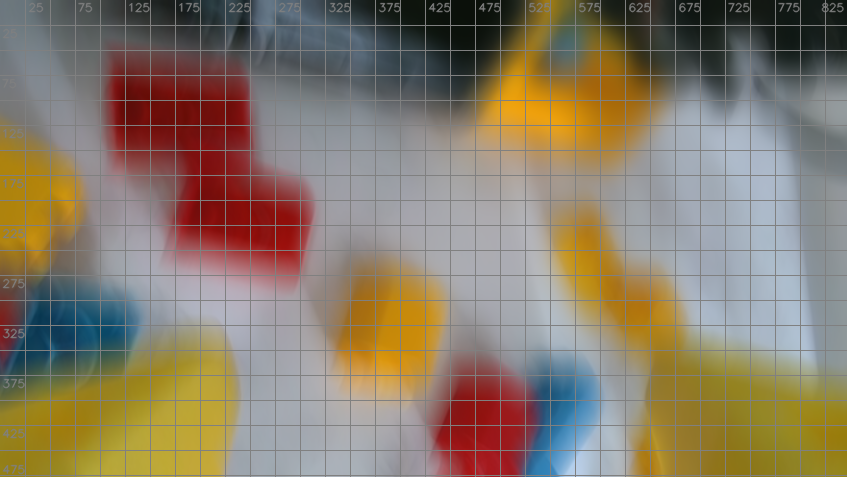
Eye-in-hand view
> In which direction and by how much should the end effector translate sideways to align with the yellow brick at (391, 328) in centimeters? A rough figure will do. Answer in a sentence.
I need to move sideways to line up with the yellow brick at (391, 328), and the move is 2 cm to the left.
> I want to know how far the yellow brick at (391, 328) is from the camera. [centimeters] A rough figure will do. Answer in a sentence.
The z-distance from the camera to the yellow brick at (391, 328) is 23 cm.
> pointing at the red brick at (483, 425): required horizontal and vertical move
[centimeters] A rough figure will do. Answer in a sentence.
To face the red brick at (483, 425) head-on, the hand should translate 2 cm to the right and 14 cm down.
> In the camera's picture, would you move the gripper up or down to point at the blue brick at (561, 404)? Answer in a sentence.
Seen from the hand camera, aiming at the blue brick at (561, 404) calls for a shift down.
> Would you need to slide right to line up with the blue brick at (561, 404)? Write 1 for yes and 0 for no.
1
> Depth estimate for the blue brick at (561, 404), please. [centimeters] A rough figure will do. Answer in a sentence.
From where the picture was taken, the blue brick at (561, 404) is about 29 cm away.
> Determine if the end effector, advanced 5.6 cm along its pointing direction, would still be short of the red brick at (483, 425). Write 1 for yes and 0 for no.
1
